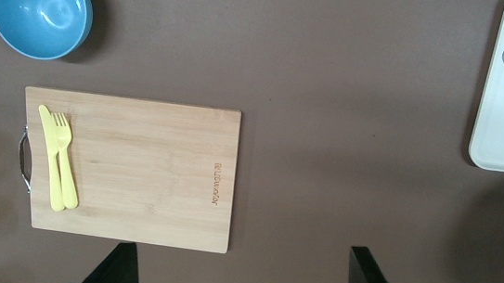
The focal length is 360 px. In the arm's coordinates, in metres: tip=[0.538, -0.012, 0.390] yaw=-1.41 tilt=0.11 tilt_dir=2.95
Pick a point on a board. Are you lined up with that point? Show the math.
Board: pixel (143, 172)
Where the gripper would land: (269, 121)
Gap right in the picture ≈ -0.199 m
Gap up in the picture ≈ -0.076 m
Picture right, in the arm's axes = (cos(yaw), sin(yaw)) = (cos(-1.41), sin(-1.41)) = (0.160, -0.987)
Picture up, in the arm's axes = (-sin(yaw), cos(yaw)) = (0.987, 0.160)
Move = gap right × picture right + gap up × picture up = -0.199 × (0.160, -0.987) + (-0.076) × (0.987, 0.160) = (-0.107, 0.184) m
New position = tip + move = (0.538, -0.012) + (-0.107, 0.184) = (0.431, 0.172) m
Distance to move = √((-0.107)² + 0.184²) = 0.213 m
Lined up (within 0.02 m)? 0.213 ≥ 0.02, so no
